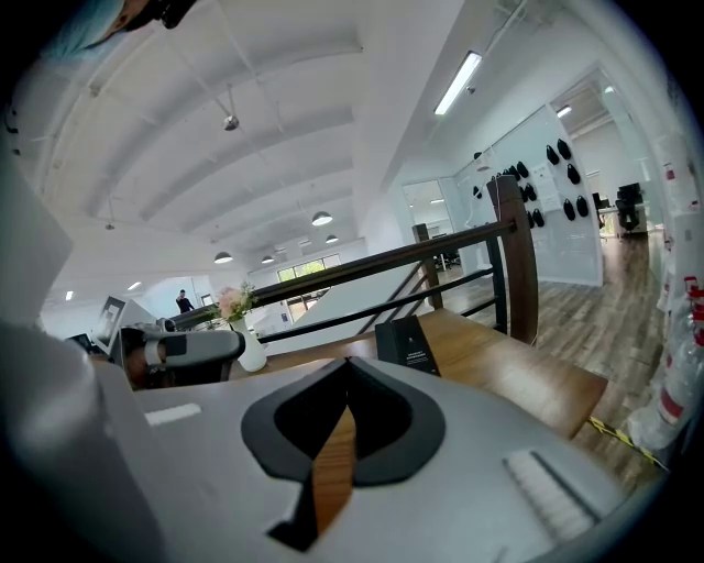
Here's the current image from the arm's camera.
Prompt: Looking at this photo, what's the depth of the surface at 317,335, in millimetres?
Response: Roughly 2277 millimetres.

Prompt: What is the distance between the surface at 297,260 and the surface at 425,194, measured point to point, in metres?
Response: Roughly 5.101 metres.

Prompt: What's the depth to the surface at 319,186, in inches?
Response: Roughly 181.1 inches.

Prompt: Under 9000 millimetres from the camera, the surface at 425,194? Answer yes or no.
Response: Yes.

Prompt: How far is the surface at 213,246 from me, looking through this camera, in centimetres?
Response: Roughly 510.0 centimetres.

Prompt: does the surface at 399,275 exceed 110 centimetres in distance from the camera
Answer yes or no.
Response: Yes.

